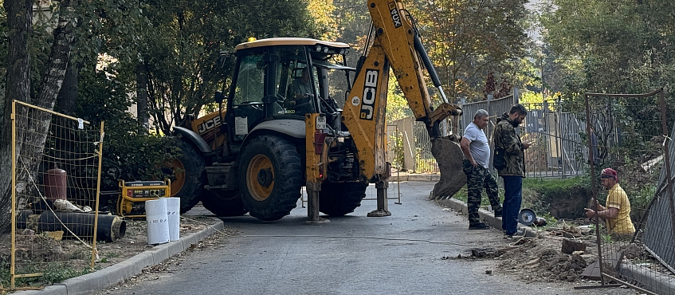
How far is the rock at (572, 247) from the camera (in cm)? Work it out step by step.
Opposite edges: (561, 245), (586, 249)
Actual span: about 26.7 cm
Span in the image = sqrt((586 - 561)^2 + (249 - 245)^2) = 25 px
Focal length: about 910 px
Distance = focal length * actual span / span in the image = 910 * 26.7 / 25 = 971.9 cm
